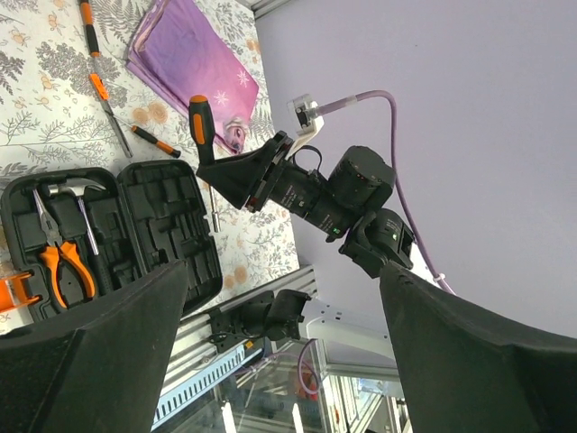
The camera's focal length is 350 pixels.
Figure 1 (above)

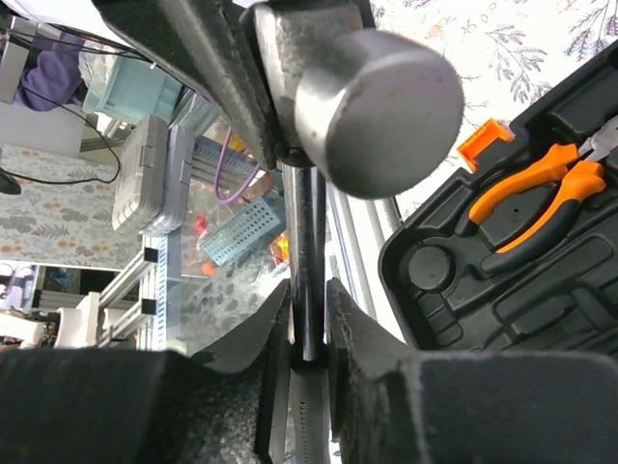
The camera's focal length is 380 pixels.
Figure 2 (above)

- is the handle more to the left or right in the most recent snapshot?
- right
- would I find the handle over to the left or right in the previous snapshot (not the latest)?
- left
